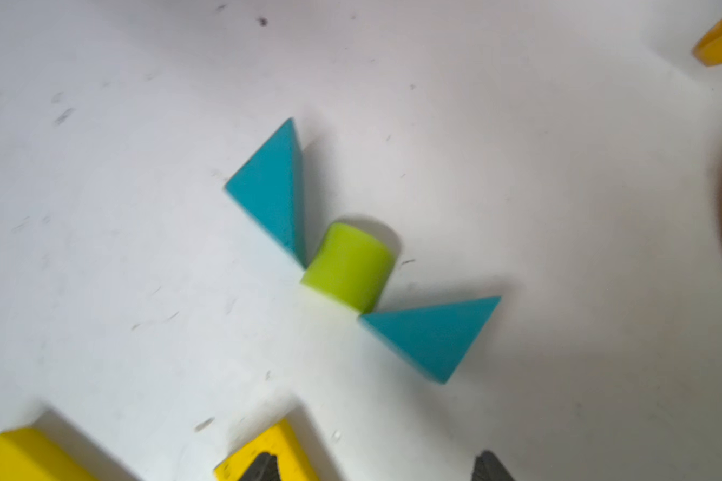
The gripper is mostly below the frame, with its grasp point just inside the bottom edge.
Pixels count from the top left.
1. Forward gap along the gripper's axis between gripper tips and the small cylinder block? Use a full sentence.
Only counting the approach direction, the small cylinder block is forward of the fingertip plane by 7.5cm.
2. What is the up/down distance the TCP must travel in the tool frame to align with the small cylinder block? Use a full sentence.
The gripper's vertical error to the small cylinder block, expressed in its own frame, is 1.9cm up.
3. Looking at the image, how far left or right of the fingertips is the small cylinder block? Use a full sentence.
The arm's lateral step to align the jaws with the small cylinder block is 1.2cm left.
